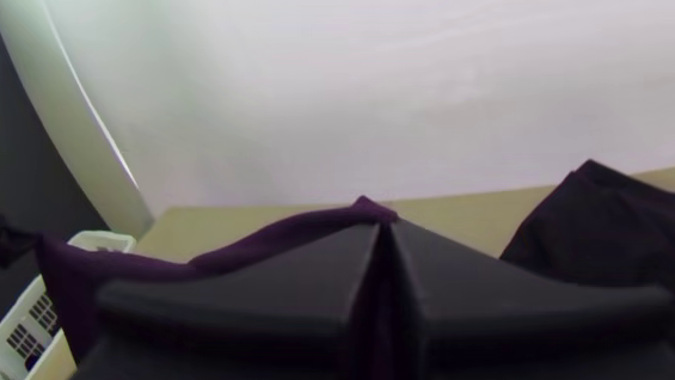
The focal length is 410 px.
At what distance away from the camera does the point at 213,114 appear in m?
0.90

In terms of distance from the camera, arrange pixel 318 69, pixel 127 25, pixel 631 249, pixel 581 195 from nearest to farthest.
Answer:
pixel 631 249
pixel 581 195
pixel 318 69
pixel 127 25

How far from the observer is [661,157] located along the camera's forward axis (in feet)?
1.84

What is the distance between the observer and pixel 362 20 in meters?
0.63

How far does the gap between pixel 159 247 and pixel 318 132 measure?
1.448 feet

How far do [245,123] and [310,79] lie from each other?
8.42 inches

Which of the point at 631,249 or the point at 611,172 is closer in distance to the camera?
the point at 631,249

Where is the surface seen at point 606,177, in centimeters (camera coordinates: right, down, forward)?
(29.0, -0.4, 37.9)

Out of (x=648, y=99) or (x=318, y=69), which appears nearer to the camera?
(x=648, y=99)

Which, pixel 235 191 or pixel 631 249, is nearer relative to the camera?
pixel 631 249

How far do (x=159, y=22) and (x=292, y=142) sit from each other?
406 millimetres

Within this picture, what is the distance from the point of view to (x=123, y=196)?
1.40 metres

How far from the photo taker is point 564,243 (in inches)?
13.53

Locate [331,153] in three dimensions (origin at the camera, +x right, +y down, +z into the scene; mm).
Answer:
(-12, -74, 840)

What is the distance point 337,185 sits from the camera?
35.19 inches

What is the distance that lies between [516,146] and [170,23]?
748 mm

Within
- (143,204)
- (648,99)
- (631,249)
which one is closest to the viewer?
(631,249)

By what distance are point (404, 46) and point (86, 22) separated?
870mm

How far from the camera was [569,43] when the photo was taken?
1.702ft

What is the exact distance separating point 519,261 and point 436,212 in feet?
0.78

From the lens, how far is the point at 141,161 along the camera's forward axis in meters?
1.18

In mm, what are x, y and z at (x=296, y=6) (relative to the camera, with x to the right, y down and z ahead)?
(-76, -312, 656)

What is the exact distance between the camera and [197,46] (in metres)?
0.80
